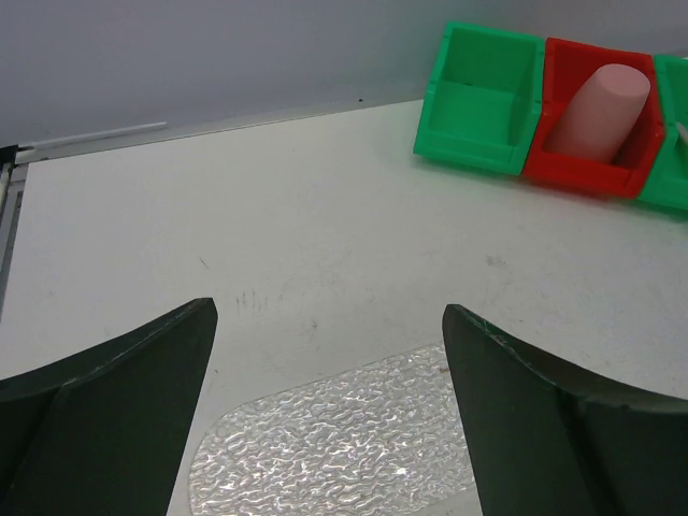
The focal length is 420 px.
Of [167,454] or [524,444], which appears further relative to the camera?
[167,454]

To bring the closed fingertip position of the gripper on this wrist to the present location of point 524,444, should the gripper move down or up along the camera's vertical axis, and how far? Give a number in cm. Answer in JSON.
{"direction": "down", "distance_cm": 1.9}

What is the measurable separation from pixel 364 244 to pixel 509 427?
353 mm

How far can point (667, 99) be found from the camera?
17.38 inches

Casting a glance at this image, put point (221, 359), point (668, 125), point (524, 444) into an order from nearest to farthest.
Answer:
point (524, 444) < point (221, 359) < point (668, 125)

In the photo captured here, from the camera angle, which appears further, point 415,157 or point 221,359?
point 415,157

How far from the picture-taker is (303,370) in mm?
371

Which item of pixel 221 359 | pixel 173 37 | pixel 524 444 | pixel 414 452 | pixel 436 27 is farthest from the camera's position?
pixel 436 27

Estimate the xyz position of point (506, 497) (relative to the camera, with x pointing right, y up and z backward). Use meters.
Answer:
(0.036, -0.051, -0.091)

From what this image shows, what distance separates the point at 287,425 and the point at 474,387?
26.4cm

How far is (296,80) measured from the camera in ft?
1.783

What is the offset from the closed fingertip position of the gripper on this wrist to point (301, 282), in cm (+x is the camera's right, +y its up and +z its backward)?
(-3.5, -0.2, -26.7)

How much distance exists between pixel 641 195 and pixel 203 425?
482 mm

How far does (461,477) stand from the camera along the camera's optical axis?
0.326m

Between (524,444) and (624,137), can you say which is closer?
(524,444)

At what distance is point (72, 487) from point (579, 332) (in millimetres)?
415

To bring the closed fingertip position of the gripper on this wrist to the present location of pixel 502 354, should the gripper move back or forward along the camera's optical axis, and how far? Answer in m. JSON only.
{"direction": "back", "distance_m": 0.054}

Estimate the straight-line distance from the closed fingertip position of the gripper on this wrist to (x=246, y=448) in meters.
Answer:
0.239

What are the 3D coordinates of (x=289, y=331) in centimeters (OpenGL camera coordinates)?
(-4.8, -6.3, -39.0)

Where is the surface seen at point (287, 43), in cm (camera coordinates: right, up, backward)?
(-6.4, 26.1, -49.9)

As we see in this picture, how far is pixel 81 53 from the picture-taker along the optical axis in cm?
45.5

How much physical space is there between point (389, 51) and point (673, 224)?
387 millimetres

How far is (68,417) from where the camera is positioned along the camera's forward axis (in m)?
0.072

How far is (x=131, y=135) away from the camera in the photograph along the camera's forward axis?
53.7 centimetres

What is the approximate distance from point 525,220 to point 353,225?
187 millimetres

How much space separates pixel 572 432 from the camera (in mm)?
65

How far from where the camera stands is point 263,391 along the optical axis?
360mm
